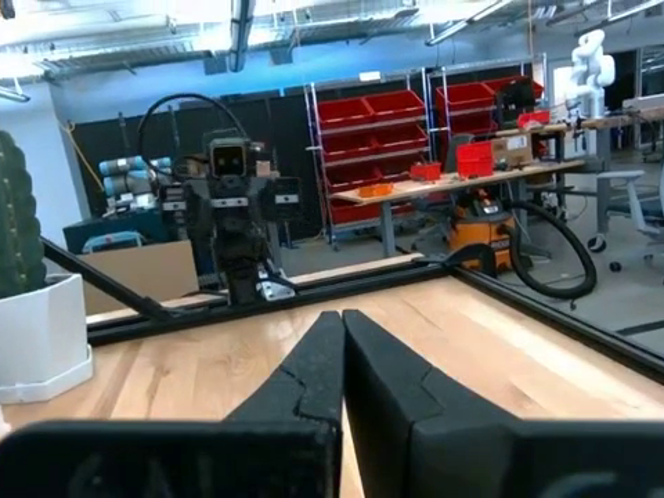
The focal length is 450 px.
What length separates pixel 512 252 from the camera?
323.5 centimetres

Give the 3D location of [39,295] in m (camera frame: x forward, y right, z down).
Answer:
(0.519, -0.364, 0.058)

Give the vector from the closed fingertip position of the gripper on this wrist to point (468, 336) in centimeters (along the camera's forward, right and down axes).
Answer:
(46.2, 16.8, 9.1)

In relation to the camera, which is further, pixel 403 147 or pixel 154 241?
pixel 403 147

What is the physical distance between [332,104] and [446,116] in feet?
3.762

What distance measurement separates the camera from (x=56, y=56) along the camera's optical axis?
4345 mm

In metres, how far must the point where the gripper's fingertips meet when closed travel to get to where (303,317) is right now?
0.605

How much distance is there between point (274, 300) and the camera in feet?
2.438

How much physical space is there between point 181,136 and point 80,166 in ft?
4.608

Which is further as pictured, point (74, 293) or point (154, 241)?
point (154, 241)

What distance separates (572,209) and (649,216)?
50.11 inches

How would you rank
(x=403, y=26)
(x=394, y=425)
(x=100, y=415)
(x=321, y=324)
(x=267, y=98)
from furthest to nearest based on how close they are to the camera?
(x=403, y=26), (x=267, y=98), (x=100, y=415), (x=321, y=324), (x=394, y=425)

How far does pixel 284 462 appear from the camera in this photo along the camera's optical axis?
1.34 inches

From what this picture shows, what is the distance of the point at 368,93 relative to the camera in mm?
4858

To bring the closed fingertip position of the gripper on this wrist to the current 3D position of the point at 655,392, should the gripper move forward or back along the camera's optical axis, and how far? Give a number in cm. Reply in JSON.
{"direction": "forward", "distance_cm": 31.3}

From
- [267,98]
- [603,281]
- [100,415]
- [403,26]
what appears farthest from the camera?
[403,26]

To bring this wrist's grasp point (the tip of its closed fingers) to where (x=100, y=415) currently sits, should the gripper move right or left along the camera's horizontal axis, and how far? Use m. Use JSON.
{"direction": "left", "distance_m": 0.266}

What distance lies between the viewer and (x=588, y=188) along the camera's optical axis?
3.792 metres

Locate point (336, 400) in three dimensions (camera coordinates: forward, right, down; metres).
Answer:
(0.063, 0.001, 0.021)

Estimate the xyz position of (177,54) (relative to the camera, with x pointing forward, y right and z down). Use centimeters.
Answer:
(476.6, -171.4, -215.6)

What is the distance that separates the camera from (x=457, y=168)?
11.910ft

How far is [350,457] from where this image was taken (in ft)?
1.249

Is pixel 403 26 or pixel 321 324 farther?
pixel 403 26

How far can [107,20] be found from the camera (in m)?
4.096

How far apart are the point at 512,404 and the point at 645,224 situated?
10.180 ft

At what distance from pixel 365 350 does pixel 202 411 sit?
44.5cm

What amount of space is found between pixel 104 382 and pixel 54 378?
0.061 metres
